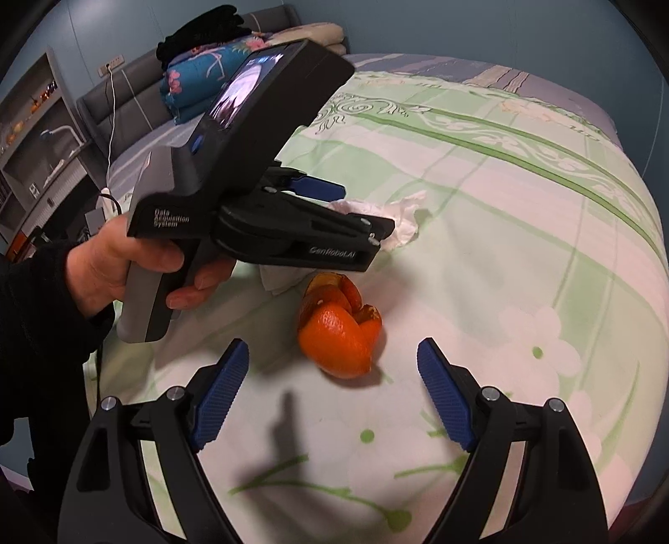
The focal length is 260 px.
Question: Which lies at a shorter distance from the camera: the folded blue floral quilt at pixel x=200, y=79 or the orange peel at pixel x=338, y=334? Format: JSON
Answer: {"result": "orange peel"}

Question: Which lies at a shorter distance from the camera: the tissue at pixel x=397, y=221 or the spot at x=432, y=153? Format: JSON
Answer: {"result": "tissue at pixel x=397, y=221"}

Question: Which lies at a shorter distance from the camera: the spot at x=127, y=175 or the spot at x=548, y=312? Format: JSON
Answer: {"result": "spot at x=548, y=312"}

Question: Which lies at a shorter distance from the camera: the spot at x=129, y=288 or the spot at x=498, y=84? Format: JSON
Answer: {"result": "spot at x=129, y=288"}

Question: Which lies at a shorter distance from the camera: the spot at x=268, y=254 or the spot at x=466, y=247? Format: JSON
Answer: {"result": "spot at x=268, y=254"}

